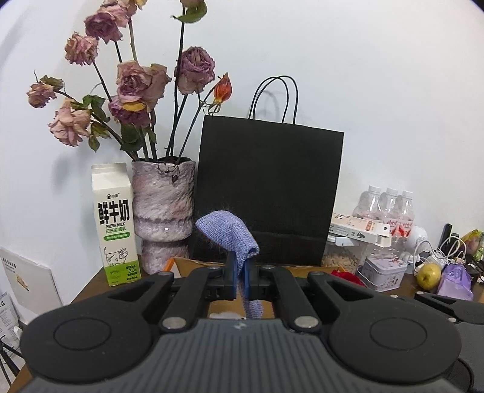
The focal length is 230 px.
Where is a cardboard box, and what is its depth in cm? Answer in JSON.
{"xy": [368, 231], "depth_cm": 39.0}
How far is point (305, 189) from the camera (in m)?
0.385
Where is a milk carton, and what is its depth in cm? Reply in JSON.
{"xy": [111, 184], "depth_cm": 34.2}
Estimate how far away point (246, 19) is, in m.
0.400
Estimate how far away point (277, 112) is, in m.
0.464
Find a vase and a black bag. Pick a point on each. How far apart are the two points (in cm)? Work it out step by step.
Vase: pixel (162, 187), depth: about 37.0 cm
Black bag: pixel (274, 175), depth: about 38.5 cm
Gap in the image plane: about 19.3 cm
Depth gap = 38.5 - 37.0 = 1.5 cm
Total distance = sqrt(gap in the image plane^2 + depth gap^2) = sqrt(19.3^2 + 1.5^2) = 19.4 cm
